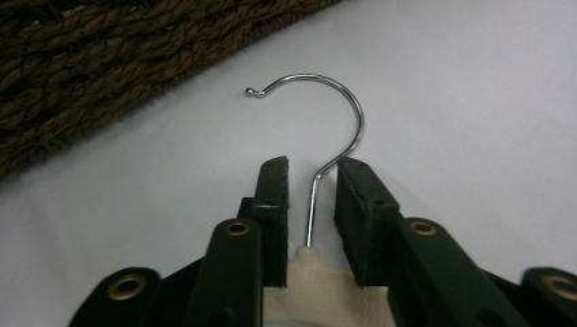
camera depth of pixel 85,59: 9 cm
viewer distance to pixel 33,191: 11 cm
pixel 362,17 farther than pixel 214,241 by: 9 cm
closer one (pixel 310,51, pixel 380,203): pixel 380,203
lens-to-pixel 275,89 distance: 13 cm
